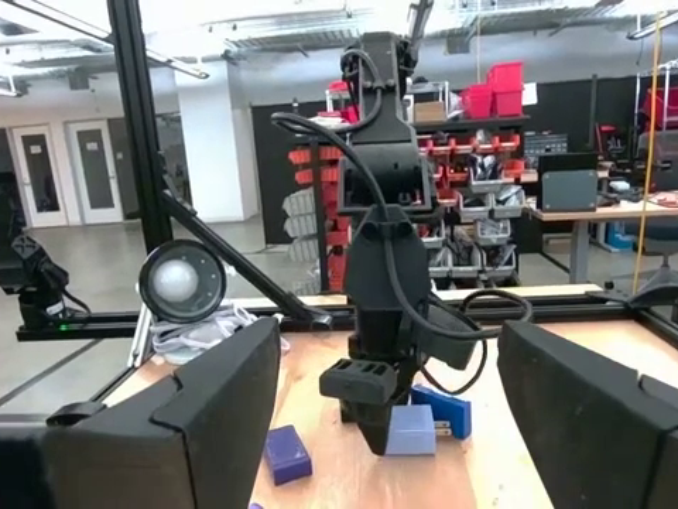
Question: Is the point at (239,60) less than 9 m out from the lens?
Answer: yes

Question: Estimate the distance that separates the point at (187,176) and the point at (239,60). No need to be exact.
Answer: About 1.5 m, straight-line.

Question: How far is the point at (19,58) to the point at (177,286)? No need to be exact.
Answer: They're about 5.6 m apart.

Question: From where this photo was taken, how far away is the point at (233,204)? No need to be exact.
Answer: 5.5 m or so.

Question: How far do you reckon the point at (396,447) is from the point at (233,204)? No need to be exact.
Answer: 5.3 m

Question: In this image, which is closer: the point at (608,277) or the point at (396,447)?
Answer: The point at (396,447) is in front.

